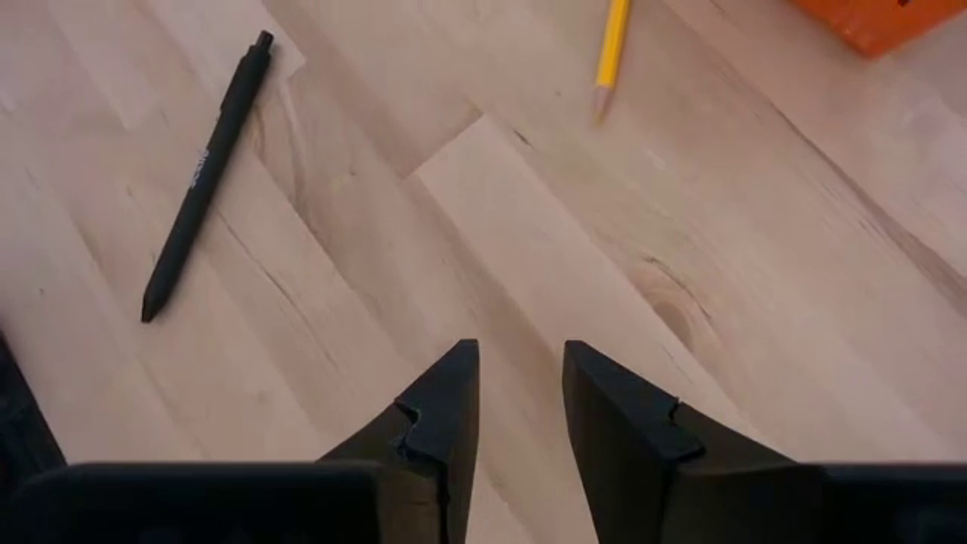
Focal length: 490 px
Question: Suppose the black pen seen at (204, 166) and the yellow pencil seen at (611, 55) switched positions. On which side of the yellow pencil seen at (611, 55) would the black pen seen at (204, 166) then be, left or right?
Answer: right

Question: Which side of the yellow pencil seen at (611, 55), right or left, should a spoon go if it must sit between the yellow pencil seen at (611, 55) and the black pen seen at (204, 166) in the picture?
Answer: left

